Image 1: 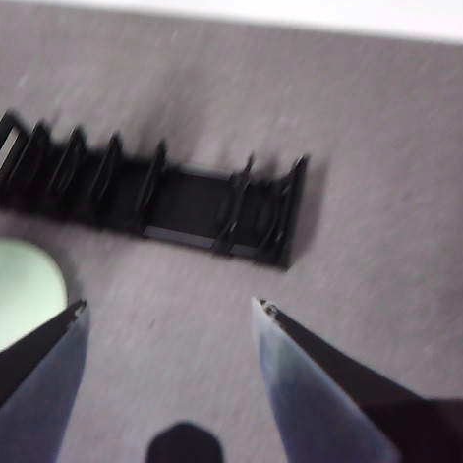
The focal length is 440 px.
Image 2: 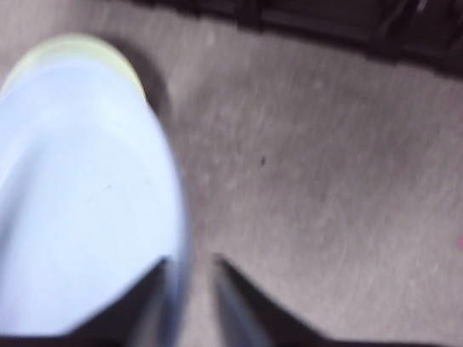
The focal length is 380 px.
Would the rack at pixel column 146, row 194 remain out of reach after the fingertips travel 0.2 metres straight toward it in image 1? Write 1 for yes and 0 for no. 1
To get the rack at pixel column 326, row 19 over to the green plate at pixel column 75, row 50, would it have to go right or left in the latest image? Left.
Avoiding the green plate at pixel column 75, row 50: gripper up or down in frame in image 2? Down.
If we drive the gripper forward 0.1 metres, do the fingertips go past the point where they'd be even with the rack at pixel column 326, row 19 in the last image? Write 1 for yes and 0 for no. 0
